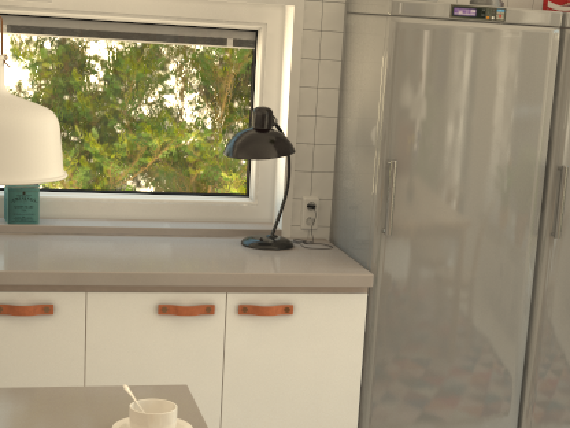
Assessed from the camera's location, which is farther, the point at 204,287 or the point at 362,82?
the point at 362,82

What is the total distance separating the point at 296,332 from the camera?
3.77 meters

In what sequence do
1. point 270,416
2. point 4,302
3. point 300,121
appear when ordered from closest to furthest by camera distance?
point 4,302 → point 270,416 → point 300,121

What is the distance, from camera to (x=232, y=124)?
4.36 meters

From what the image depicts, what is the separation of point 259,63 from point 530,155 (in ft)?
3.40

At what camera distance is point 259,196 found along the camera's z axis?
173 inches

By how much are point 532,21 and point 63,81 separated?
158cm

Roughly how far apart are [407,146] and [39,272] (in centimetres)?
118

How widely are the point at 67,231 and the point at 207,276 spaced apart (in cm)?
69

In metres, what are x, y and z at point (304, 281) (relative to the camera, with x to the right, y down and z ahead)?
(0.06, 0.21, 3.72)

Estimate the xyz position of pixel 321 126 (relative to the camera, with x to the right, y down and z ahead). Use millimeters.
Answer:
(127, -299, 4254)

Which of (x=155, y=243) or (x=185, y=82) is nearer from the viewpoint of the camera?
(x=155, y=243)

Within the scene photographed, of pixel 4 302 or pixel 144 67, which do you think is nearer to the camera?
pixel 4 302

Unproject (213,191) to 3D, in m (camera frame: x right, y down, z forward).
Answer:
(-0.26, -0.08, 4.39)

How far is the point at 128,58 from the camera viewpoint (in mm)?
4246

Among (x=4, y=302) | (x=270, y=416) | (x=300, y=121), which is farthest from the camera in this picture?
(x=300, y=121)

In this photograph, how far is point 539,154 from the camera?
12.8 feet

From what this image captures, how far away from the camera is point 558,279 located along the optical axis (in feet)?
13.1

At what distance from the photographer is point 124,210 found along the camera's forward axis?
4291 mm

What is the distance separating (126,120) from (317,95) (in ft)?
2.18

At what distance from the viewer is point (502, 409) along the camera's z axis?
13.2ft

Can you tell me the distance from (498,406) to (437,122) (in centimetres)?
98

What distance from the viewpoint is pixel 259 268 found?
3753 mm
